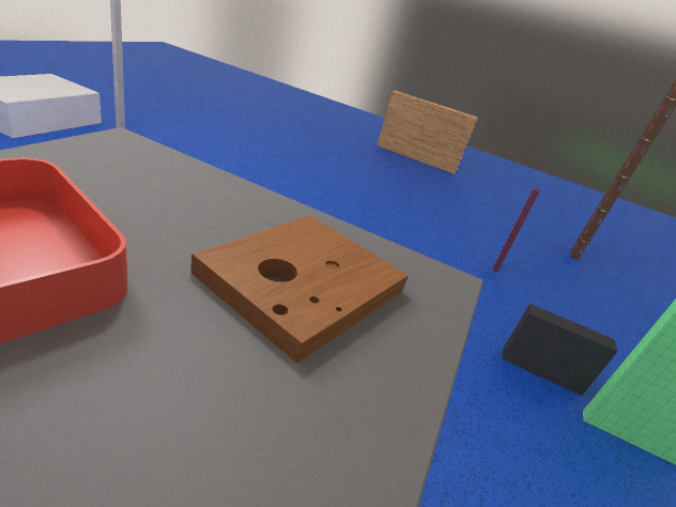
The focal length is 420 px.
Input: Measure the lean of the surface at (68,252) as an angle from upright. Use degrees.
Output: Approximately 90°.
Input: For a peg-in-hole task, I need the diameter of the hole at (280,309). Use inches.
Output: Approximately 0.7 inches.
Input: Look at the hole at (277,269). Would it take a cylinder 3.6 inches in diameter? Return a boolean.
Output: False
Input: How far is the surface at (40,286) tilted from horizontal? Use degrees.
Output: Approximately 90°.
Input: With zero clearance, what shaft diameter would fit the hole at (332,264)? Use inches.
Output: Approximately 0.7 inches.
